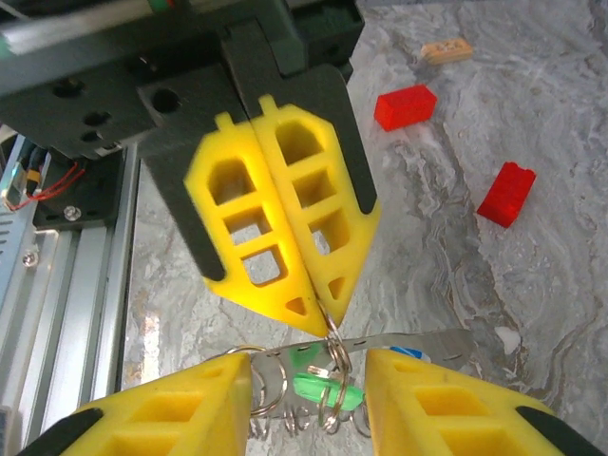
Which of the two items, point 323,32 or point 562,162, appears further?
point 562,162

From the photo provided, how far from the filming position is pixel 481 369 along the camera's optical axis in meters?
0.274

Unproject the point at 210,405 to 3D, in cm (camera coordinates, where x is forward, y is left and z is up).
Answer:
(6.6, 1.7, -3.2)

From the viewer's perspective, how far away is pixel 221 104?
0.282 ft

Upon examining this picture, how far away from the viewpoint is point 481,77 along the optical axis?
479mm

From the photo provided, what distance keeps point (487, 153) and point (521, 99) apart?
4.67 inches

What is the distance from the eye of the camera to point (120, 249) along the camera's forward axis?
12.71 inches

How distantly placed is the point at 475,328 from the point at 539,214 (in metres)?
0.145

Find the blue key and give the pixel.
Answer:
[408,351]

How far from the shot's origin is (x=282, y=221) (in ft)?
0.306

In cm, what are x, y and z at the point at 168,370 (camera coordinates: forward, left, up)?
(26.7, 9.9, -10.3)

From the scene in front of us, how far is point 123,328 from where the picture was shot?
0.293 meters

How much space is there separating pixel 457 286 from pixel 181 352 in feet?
0.744

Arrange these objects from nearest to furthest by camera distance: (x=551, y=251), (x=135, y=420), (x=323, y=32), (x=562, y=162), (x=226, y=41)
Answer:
(x=135, y=420), (x=226, y=41), (x=323, y=32), (x=551, y=251), (x=562, y=162)

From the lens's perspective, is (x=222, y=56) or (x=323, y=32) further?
(x=323, y=32)

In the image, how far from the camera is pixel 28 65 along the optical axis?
7.6 centimetres

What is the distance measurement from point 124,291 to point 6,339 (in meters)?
0.086

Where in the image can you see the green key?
[327, 389]

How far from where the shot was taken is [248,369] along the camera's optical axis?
88mm
